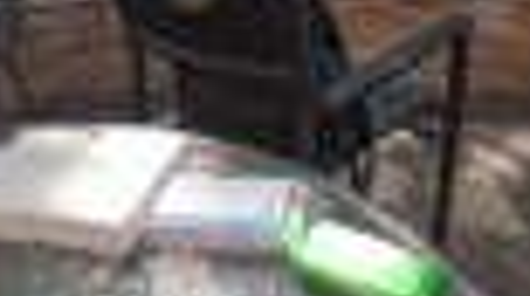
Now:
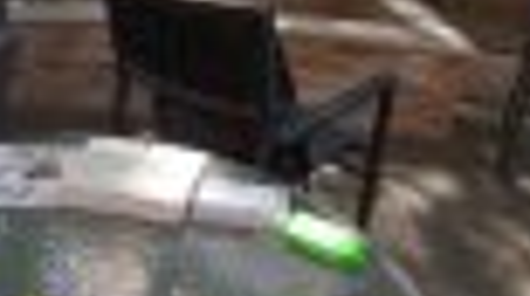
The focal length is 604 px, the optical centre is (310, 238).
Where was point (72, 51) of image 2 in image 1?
[108, 30]
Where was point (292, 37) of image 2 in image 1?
out of view
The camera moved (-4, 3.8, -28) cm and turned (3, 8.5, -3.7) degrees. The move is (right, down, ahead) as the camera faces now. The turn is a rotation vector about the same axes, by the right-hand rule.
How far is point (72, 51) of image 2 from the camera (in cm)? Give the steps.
In image 1: (108, 30)
Lens distortion: too large to triangulate
Estimated depth ≈ 235.1 cm
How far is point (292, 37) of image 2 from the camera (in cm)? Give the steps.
In image 1: out of view, so can't triangulate
Estimated depth ≈ 245.8 cm
